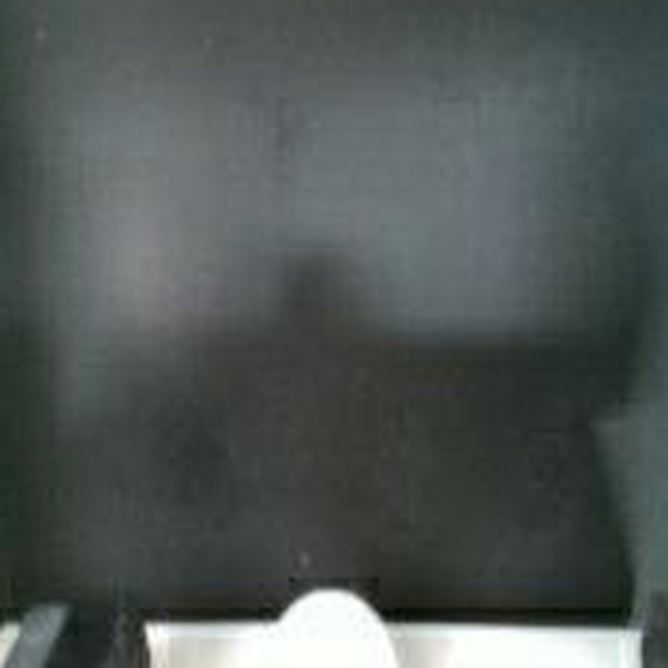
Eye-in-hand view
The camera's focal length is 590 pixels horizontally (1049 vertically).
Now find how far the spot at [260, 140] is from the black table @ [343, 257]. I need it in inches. ~0.6 in
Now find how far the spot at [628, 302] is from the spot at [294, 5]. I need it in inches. ~2.2 in
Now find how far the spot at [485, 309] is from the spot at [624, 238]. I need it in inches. ~0.8 in
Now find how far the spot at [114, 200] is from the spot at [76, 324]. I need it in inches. ~0.5 in
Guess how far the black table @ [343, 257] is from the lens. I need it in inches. ~3.4 in
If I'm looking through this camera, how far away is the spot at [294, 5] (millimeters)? ~77 mm
